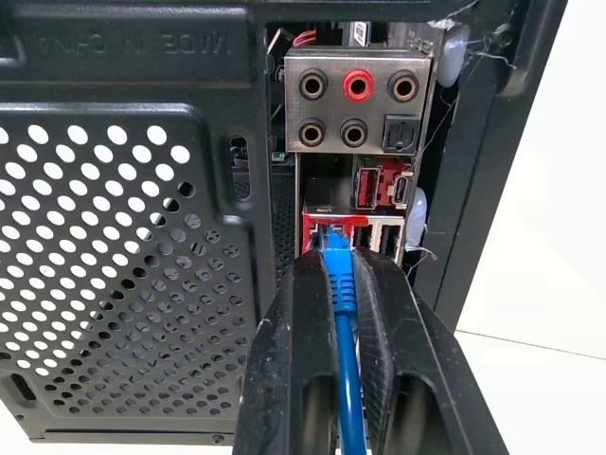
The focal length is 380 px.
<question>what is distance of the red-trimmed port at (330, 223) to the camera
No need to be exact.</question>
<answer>About 11 centimeters</answer>
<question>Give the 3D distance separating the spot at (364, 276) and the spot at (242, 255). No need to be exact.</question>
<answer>About 5 centimeters</answer>
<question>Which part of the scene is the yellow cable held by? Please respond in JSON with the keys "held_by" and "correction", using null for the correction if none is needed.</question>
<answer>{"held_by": "the black gripper", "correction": "The cable is blue, not yellow."}</answer>
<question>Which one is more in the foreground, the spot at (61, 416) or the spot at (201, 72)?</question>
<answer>The spot at (201, 72)</answer>
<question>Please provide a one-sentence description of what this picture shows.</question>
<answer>A black gripper holds a blue cable at the ports on the back of a black computer case with a perforated panel.</answer>
